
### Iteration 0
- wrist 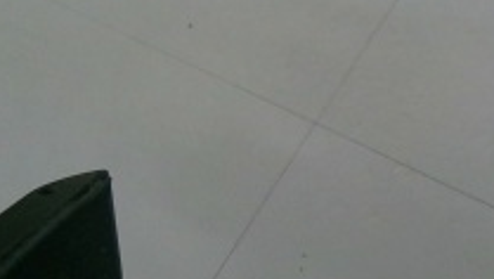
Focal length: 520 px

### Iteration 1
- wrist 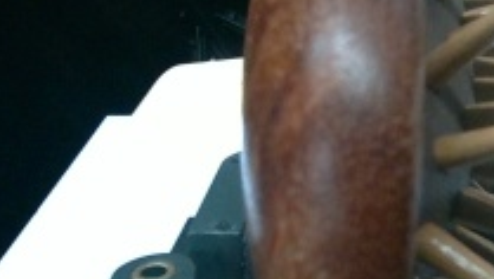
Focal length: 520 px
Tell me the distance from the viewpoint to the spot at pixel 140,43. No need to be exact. I'd estimate 1424 mm.
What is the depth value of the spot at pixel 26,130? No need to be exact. Roughly 1242 mm.
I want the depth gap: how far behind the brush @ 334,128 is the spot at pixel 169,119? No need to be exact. 463 mm behind.
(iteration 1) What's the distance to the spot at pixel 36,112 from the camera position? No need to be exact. Somewhere near 1251 mm.
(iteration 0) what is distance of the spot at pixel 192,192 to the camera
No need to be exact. Maybe 200 mm.
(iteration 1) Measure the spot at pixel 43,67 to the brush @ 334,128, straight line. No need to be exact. The distance is about 1298 mm.
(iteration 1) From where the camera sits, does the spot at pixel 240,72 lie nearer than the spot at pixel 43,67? yes
